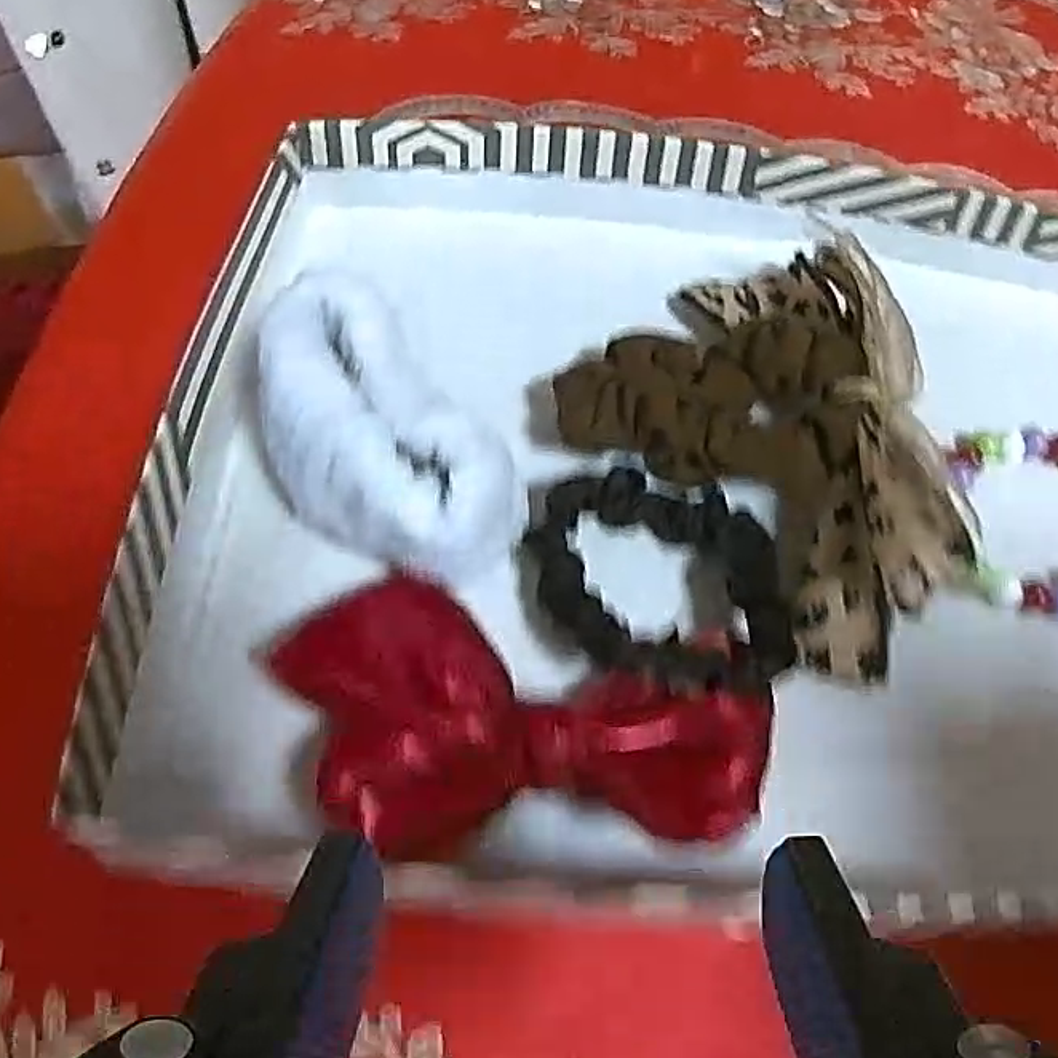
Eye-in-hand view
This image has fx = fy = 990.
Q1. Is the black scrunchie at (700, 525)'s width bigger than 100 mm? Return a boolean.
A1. False

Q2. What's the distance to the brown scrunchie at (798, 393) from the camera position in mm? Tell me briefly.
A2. Roughly 246 mm from the viewpoint.

